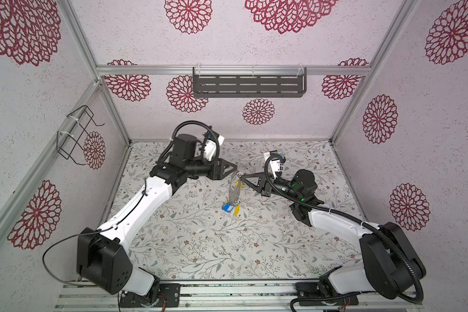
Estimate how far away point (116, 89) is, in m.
1.034
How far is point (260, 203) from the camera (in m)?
0.988
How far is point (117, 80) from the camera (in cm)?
99.7
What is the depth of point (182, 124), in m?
0.588
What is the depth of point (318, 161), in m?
1.145
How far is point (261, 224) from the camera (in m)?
0.925
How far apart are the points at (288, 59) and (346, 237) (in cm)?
74.1
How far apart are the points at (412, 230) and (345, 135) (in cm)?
57.7
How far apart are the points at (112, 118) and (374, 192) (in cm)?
129.4
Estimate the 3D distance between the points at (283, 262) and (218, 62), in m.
0.855
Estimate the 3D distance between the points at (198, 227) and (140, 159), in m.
0.497
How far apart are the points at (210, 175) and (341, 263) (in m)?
0.616
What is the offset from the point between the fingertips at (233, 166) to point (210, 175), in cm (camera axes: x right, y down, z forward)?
-7.5, 2.7, -6.8
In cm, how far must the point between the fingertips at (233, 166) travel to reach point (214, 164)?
11.0
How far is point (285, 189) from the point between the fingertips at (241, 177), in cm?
14.7
